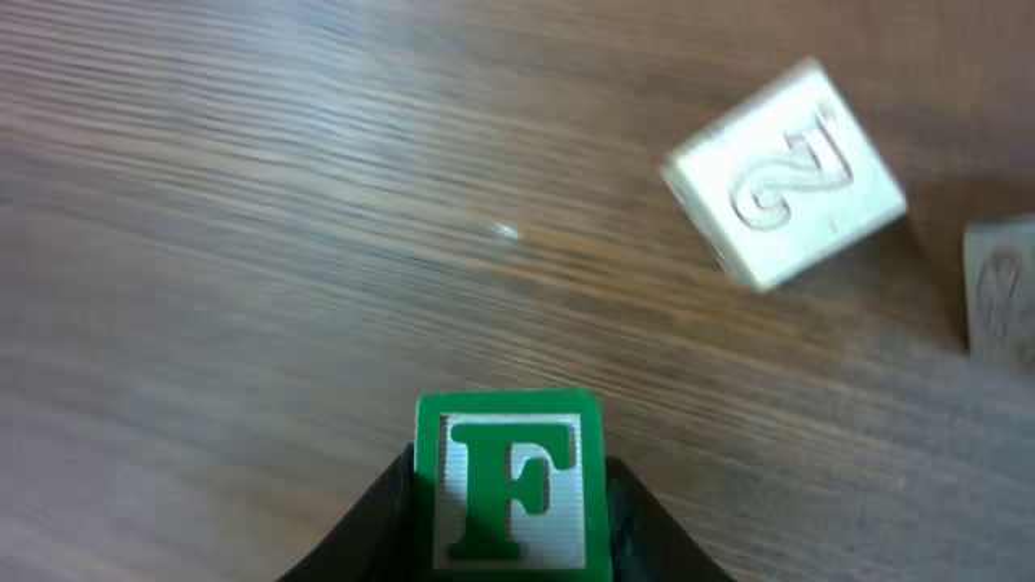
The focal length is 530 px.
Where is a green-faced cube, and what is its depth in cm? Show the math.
Pixel: (511, 495)
Opposite edges: (418, 485), (605, 485)
Apparent size = 605 - 418 = 187 px
True size ≈ 3.0 cm
Distance from the camera = focal length × true size / apparent size = 530 × 3.0 / 187 = 8.5 cm
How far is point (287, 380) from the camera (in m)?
0.16
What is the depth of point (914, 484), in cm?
12.4
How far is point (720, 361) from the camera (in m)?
0.13
